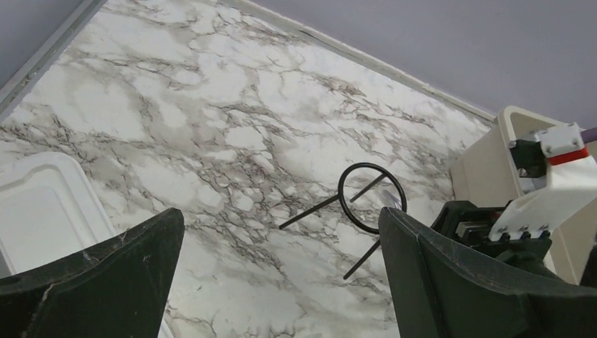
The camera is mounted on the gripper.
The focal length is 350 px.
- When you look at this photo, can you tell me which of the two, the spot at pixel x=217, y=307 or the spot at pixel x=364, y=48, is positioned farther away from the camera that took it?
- The spot at pixel x=364, y=48
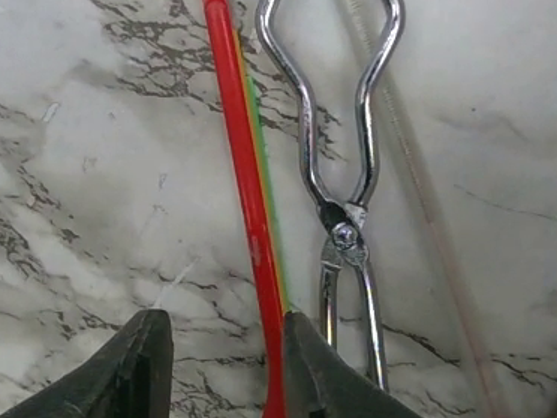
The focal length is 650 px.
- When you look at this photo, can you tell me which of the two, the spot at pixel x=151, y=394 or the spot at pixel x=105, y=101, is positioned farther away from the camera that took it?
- The spot at pixel x=105, y=101
